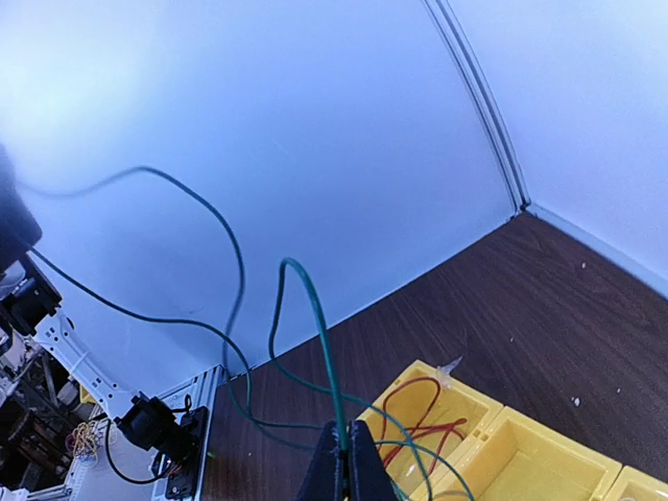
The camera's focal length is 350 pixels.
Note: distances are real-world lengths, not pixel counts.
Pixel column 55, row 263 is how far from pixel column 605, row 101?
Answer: Approximately 95.5 cm
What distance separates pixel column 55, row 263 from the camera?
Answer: Approximately 57.2 cm
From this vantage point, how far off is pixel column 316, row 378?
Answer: Approximately 54.2 cm
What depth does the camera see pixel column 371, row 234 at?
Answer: Approximately 64.3 cm
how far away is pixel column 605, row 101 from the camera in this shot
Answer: Approximately 30.1 cm
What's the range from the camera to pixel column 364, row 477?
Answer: Approximately 6.3 cm
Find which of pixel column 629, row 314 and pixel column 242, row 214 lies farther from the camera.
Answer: Pixel column 242, row 214
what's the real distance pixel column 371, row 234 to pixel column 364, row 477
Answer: Approximately 58.6 cm
